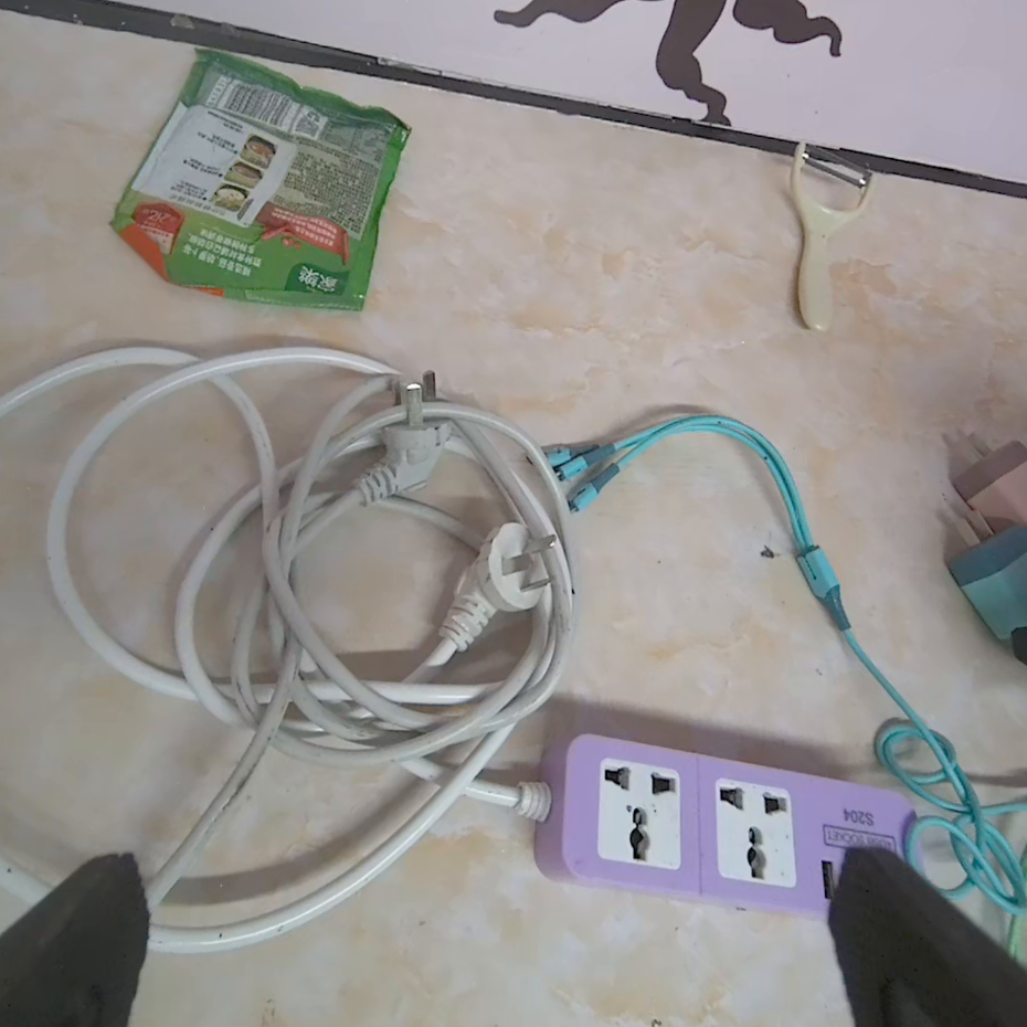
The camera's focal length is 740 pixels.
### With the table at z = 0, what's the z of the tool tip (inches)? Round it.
Approximately 8in.

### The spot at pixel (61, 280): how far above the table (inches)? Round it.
Approximately 0in.

